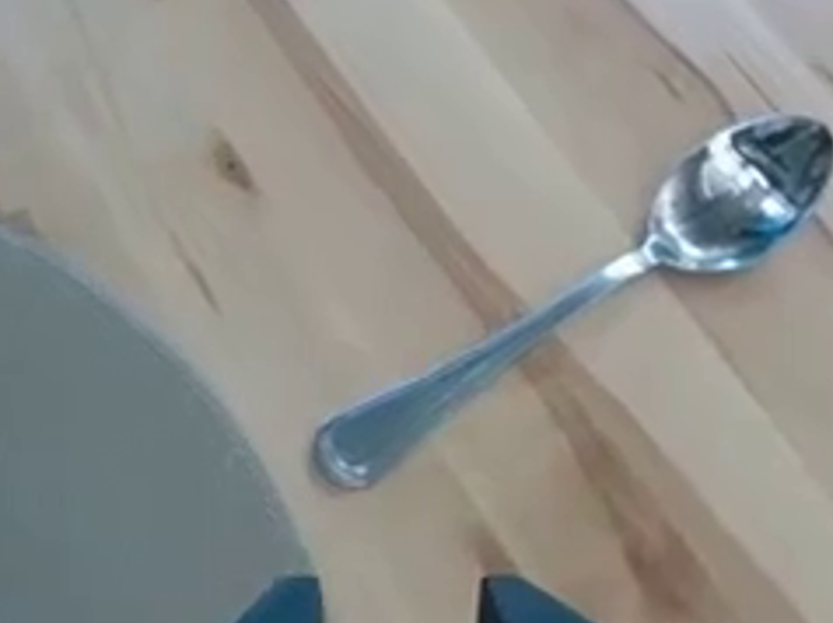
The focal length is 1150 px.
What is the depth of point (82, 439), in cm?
32.5
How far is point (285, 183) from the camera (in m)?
0.354
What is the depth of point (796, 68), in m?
0.372
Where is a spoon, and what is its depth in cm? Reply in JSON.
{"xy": [736, 194], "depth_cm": 33.4}
